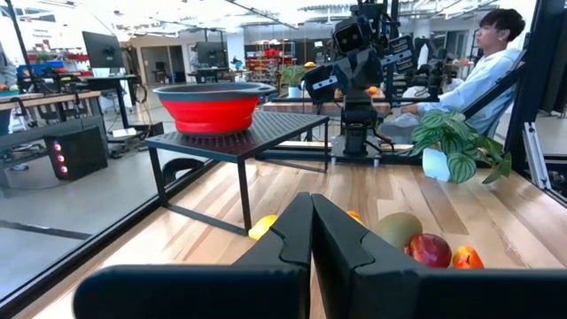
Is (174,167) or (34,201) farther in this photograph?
(34,201)

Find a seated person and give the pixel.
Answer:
(483, 61)

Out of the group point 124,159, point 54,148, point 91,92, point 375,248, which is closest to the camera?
point 375,248

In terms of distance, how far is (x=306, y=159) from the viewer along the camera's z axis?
81.6cm

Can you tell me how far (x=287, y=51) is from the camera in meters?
4.444

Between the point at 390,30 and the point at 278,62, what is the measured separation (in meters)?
4.126

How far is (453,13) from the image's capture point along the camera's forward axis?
3.866 metres

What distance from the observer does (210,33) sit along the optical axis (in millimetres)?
4563

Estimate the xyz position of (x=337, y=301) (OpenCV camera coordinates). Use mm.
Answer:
(13, 35, 71)

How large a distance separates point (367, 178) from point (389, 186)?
5.9 cm

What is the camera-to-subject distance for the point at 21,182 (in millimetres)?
3257

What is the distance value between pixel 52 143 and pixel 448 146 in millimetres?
3836

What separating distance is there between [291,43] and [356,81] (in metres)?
4.270

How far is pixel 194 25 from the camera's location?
4464 mm

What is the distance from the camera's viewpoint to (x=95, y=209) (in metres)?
2.569

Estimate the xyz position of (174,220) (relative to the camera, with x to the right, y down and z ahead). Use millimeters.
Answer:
(-201, 105, 517)

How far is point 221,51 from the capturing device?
4.526 meters

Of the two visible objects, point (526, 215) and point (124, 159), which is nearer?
point (526, 215)
